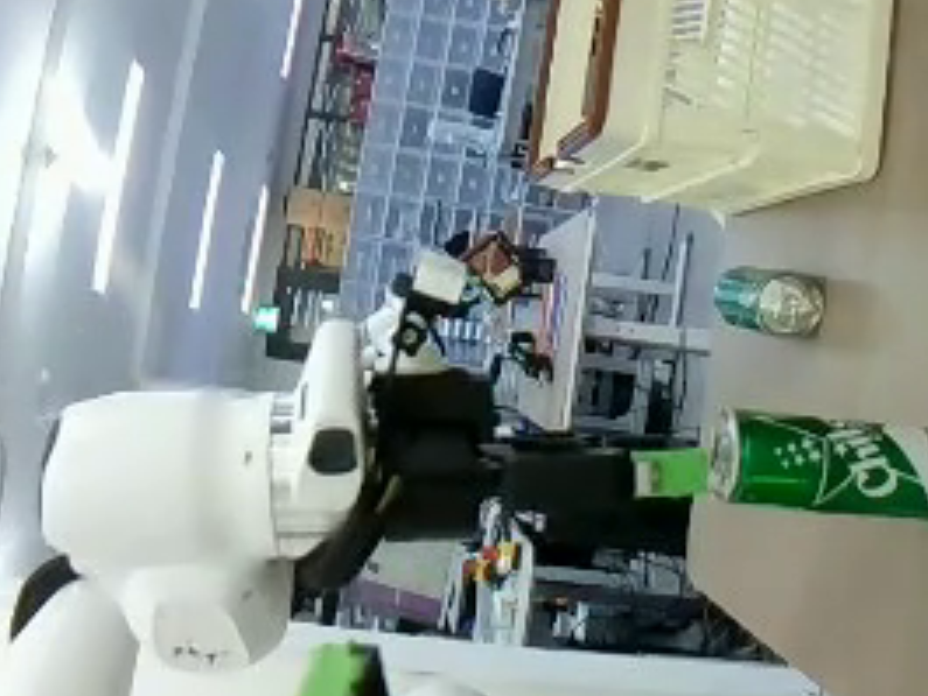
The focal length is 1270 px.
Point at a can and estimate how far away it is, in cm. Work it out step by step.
Pixel: (775, 459)
Edge pixels: (828, 513), (837, 422)
Size in pixels = sqrt((837 - 828)^2 + (513 - 422)^2) = 91 px
Physical size: about 4.9 cm
Distance from the camera = focal length * physical size / size in pixels = 1270 * 4.9 / 91 = 68.4 cm
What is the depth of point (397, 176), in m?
5.75
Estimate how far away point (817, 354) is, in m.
0.97
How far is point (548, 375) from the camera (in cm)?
367.2
